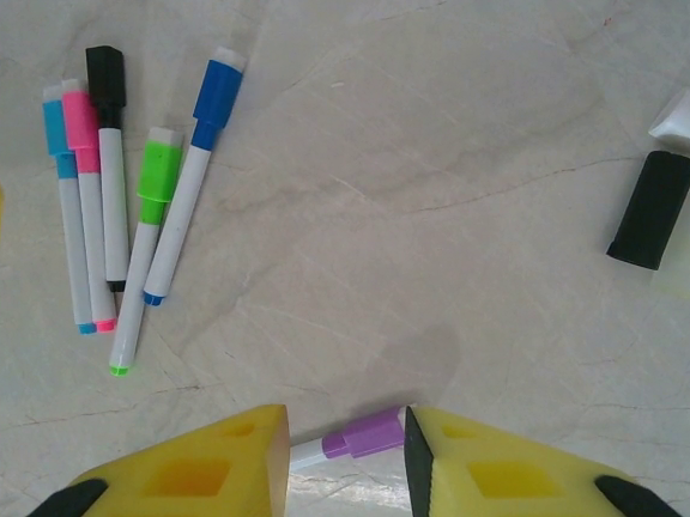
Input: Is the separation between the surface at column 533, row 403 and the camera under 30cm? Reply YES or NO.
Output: YES.
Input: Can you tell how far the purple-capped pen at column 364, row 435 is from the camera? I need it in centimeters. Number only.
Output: 19
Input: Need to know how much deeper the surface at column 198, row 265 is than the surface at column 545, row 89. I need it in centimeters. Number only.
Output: 4
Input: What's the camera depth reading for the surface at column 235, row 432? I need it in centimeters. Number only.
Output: 8
